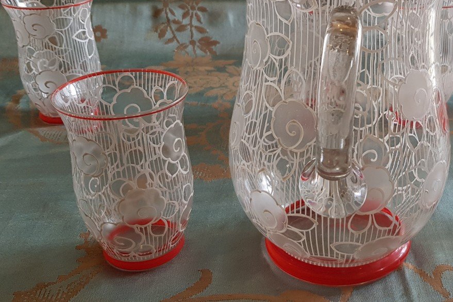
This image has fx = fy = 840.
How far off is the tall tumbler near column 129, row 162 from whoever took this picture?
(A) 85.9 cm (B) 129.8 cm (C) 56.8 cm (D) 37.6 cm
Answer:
C
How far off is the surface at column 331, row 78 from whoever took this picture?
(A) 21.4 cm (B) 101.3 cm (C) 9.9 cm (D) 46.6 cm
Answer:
D
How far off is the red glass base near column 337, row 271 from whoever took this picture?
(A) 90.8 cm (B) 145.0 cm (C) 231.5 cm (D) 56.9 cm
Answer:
D
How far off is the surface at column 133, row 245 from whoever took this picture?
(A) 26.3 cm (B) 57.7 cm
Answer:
B
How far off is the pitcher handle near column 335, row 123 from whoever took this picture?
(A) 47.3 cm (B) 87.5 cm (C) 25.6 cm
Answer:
A
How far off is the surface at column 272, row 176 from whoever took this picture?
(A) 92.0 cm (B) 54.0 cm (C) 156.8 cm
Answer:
B
